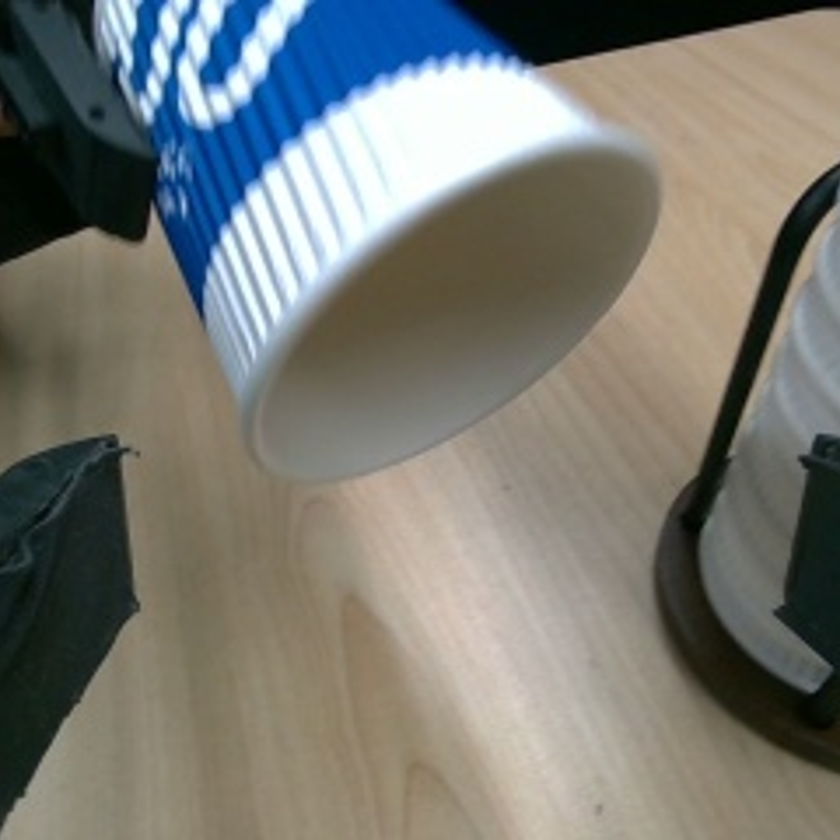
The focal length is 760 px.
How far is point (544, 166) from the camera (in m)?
0.098
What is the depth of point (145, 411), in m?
0.310
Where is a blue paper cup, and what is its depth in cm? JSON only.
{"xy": [404, 208], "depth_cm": 9.0}
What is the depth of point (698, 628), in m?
0.216
